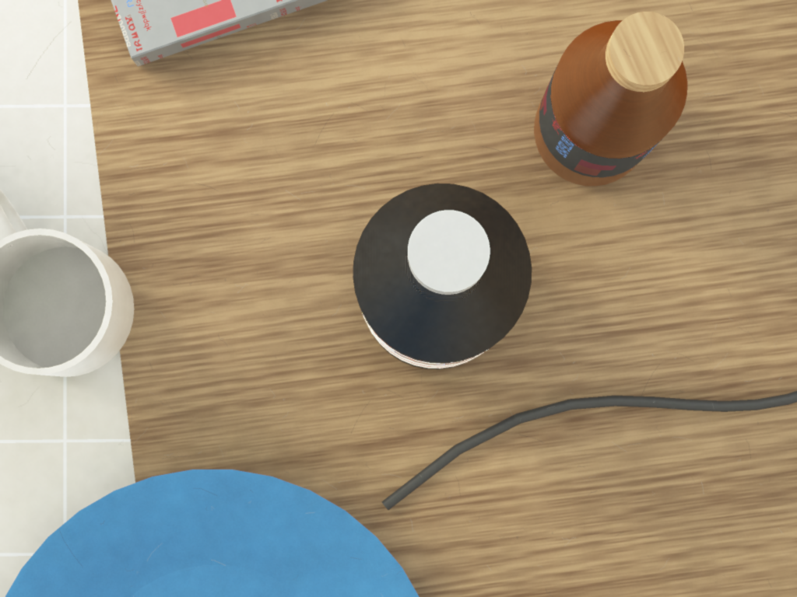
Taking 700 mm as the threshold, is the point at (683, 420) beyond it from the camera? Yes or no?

yes

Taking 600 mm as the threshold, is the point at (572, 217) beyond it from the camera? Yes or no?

yes

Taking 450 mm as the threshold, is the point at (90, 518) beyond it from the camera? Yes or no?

yes

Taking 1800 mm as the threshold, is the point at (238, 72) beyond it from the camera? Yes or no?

no

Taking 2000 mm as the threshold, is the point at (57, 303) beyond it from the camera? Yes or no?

no

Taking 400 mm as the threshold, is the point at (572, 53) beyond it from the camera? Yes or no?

yes

